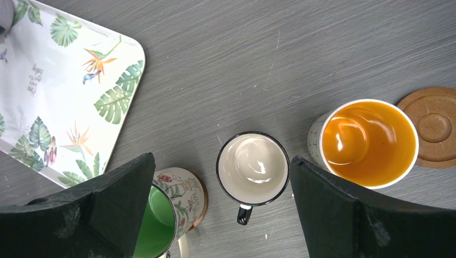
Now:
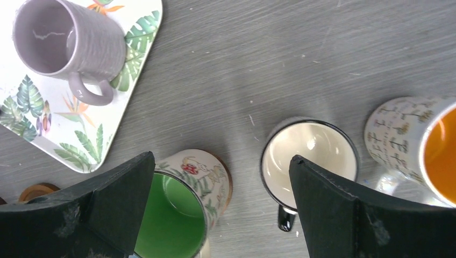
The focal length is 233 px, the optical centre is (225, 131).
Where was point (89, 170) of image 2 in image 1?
hidden
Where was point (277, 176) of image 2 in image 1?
[231, 178]
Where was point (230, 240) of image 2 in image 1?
[210, 248]
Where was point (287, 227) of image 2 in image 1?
[244, 220]
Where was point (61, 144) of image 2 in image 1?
[64, 172]
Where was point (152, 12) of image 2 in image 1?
[138, 61]
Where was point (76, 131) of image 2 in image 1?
[77, 160]
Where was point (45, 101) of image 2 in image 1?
[52, 136]
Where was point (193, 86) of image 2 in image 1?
[172, 116]
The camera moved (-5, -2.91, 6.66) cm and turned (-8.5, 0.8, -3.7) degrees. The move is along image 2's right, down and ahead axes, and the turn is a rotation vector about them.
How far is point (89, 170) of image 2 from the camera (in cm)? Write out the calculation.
Match in image 1: hidden, so can't triangulate
Depth by eye: about 36.7 cm
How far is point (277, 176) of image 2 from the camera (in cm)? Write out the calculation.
Match in image 1: (231, 178)
Lens distortion: small
With the camera's turn undone = (231, 178) rotated by (8.5, -0.8, 3.7) degrees = (226, 143)
Parallax in x = 226 - 277 = -51 px
Pixels from centre = 226 - 225 = 1 px
Depth = (focal length * move right - pixels from centre * move ahead) / parallax = (233 * (-5) - 1 * 6.66) / (-51) = (-1165 - 6.66) / (-51) = -1171.66 / (-51) = 23.0 cm
